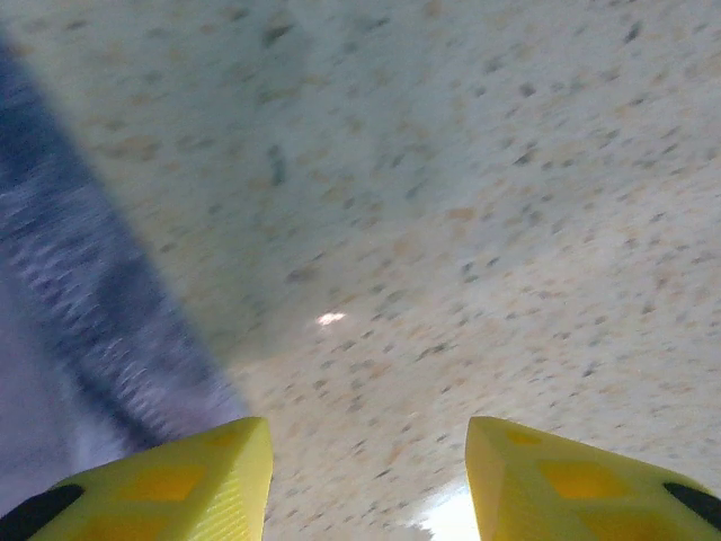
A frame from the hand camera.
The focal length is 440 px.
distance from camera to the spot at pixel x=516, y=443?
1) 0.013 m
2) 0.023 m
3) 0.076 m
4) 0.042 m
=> 3
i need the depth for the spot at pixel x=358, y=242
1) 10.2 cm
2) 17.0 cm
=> 1
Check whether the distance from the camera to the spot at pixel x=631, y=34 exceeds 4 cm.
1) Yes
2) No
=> 1
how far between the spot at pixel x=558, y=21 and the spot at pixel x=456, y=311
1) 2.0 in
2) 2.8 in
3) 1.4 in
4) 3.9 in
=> 2
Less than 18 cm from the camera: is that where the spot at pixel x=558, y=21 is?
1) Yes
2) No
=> 1
